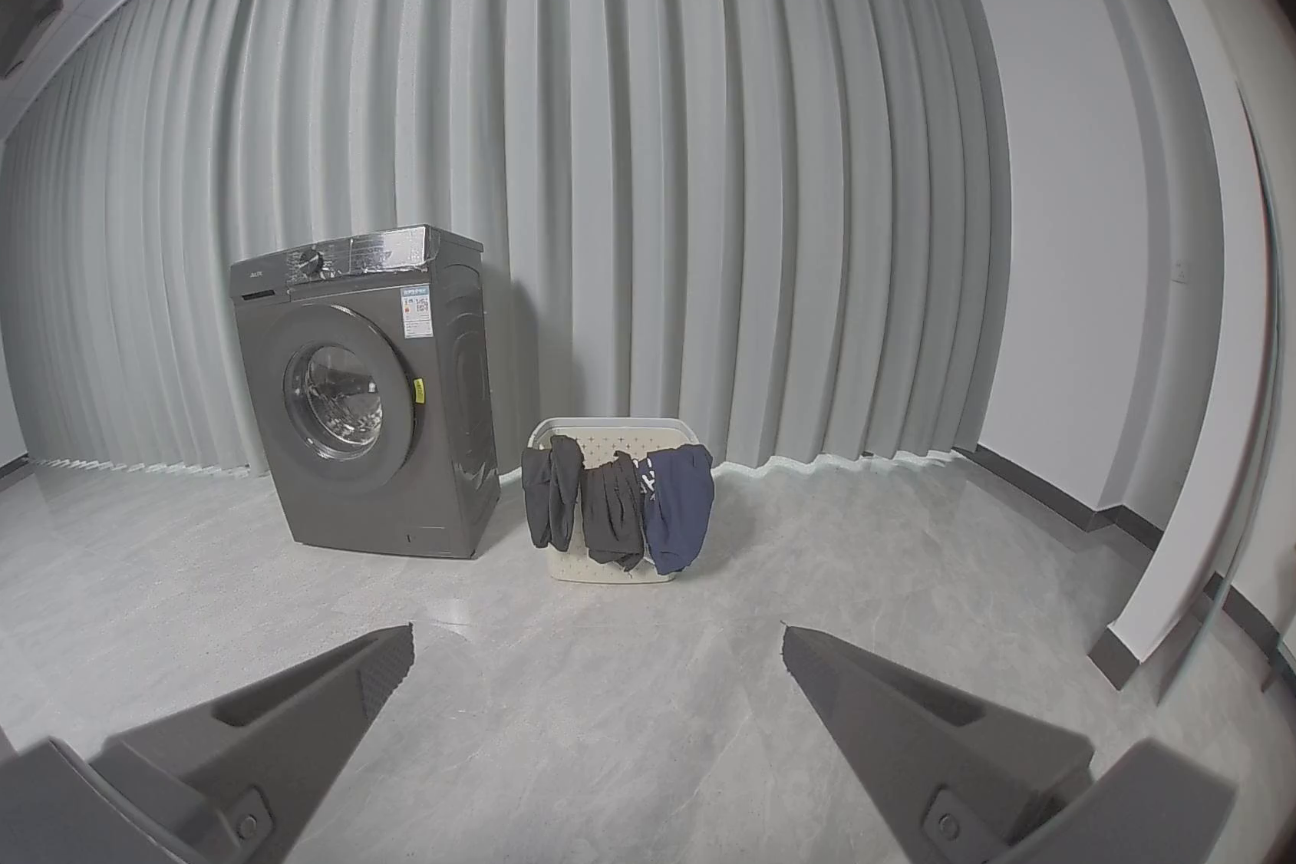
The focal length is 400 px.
1. Which side edge of the image is the machine at pixel 366,331 close to, left or right?
(A) left
(B) right
(A) left
2. If the camera rolled a half turn around its lens axis, which side of the image would the machine at pixel 366,331 be on, right or left?
(A) left
(B) right
(B) right
